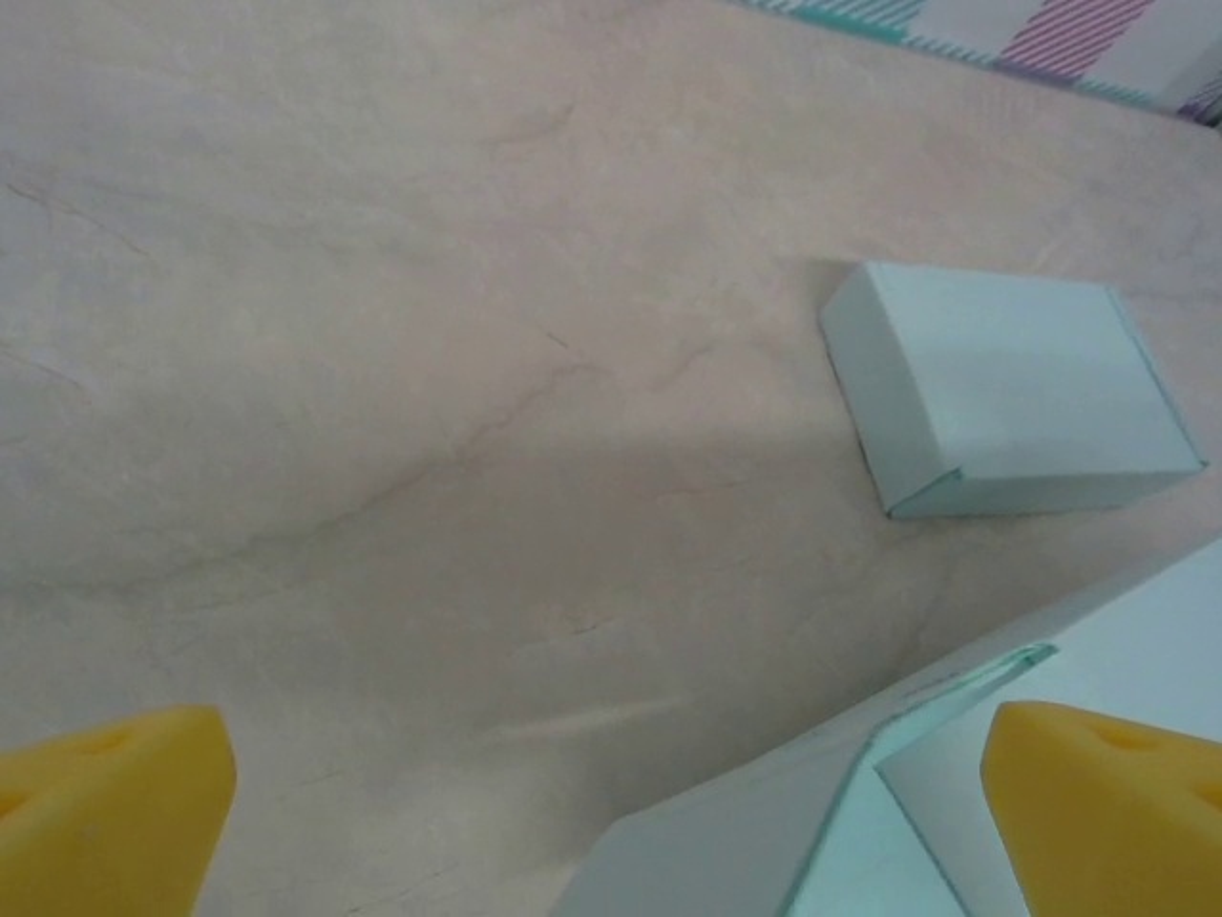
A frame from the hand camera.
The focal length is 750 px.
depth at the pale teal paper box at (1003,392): 12.2 inches
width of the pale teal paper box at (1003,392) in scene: 4.3 inches
